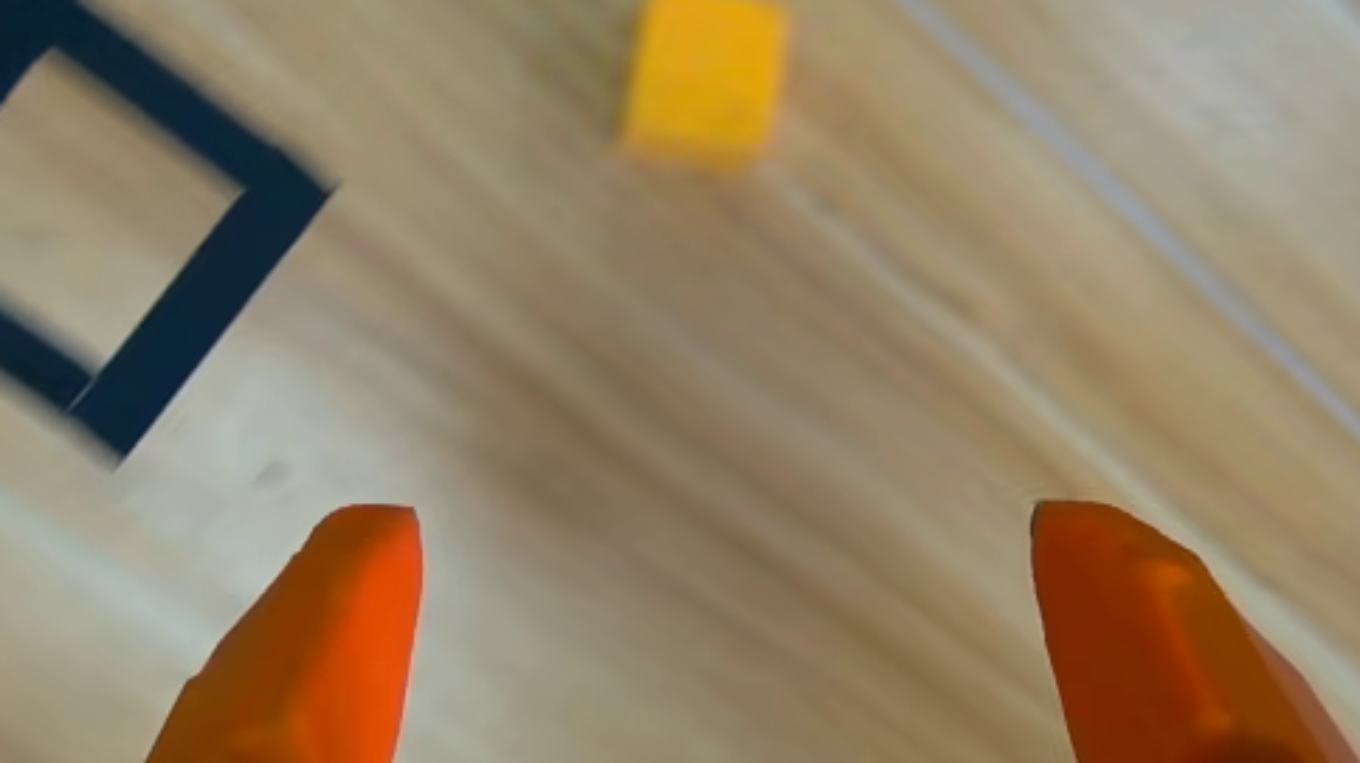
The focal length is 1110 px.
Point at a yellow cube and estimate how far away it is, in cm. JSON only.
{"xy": [708, 71], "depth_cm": 29.2}
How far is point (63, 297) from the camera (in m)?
0.308
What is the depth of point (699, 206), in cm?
33.5
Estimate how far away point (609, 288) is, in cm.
33.4
